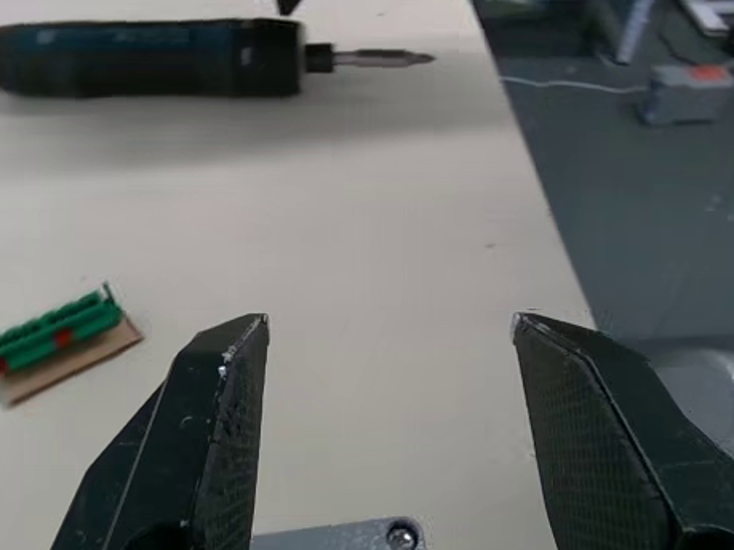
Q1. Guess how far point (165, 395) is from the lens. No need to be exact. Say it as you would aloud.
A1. Seven centimetres

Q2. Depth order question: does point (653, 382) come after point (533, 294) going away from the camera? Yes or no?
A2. No

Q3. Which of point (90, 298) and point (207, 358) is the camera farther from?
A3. Point (90, 298)

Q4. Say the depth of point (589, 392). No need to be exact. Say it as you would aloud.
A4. Seven centimetres

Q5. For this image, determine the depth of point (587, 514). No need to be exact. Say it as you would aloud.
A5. Seven centimetres

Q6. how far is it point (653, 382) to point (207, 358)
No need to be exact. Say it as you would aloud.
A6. Five centimetres

